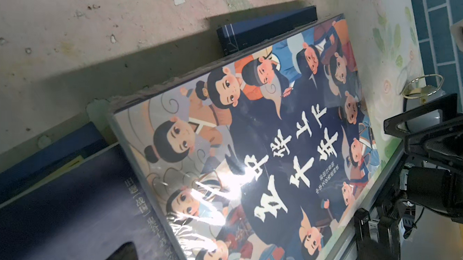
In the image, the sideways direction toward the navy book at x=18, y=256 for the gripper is left.
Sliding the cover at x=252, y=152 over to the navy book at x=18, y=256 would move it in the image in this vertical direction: down.
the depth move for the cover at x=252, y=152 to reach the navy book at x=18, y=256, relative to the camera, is closer
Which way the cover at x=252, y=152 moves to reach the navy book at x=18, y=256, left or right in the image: left.
